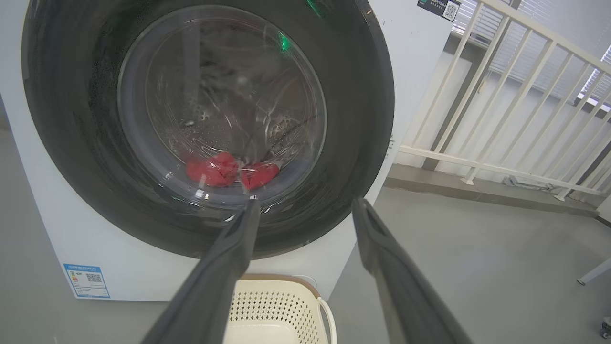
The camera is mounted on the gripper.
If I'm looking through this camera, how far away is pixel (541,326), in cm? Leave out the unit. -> 71.7
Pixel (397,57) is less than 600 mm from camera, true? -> yes
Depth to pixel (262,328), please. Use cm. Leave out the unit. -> 52.6
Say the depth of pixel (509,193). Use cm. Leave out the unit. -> 153.0
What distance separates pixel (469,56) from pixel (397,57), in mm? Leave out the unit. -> 1291
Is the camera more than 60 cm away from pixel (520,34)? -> yes
